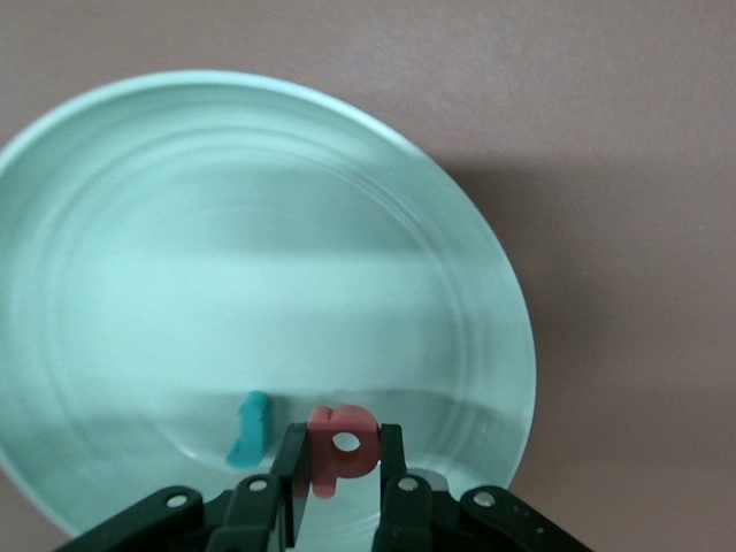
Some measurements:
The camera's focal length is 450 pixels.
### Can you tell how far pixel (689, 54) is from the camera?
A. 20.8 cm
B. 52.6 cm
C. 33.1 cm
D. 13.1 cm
D

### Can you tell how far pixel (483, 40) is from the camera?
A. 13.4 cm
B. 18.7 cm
A

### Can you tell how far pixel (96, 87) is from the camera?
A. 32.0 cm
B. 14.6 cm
B

